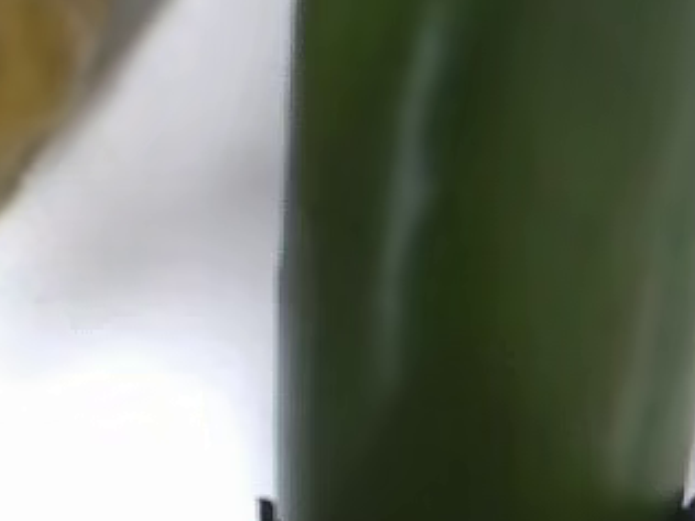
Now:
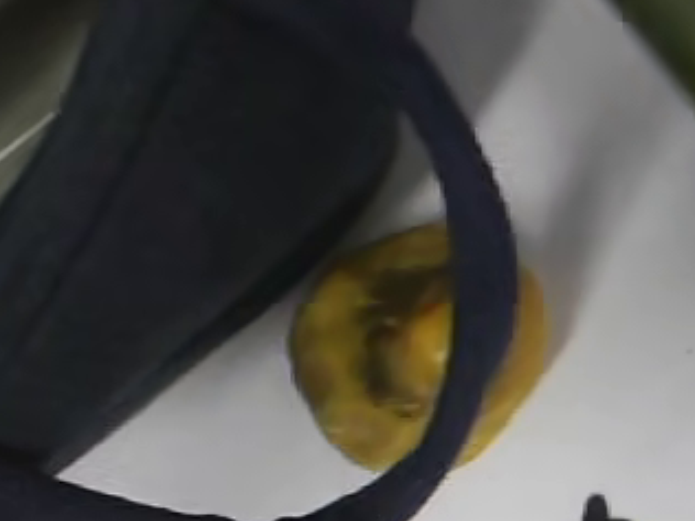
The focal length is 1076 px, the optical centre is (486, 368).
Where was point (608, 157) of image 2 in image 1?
out of view
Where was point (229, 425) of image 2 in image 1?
out of view
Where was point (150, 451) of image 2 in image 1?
out of view
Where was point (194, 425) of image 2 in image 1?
out of view
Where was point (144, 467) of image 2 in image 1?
out of view
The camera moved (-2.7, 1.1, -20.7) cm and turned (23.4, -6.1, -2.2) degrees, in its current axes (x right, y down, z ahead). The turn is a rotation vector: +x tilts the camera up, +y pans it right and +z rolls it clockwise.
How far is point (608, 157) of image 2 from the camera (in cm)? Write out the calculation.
Same point in image 1: out of view, so can't triangulate
Estimated depth ≈ 34.5 cm
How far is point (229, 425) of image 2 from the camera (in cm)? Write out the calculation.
Same point in image 1: out of view, so can't triangulate
Estimated depth ≈ 35.1 cm
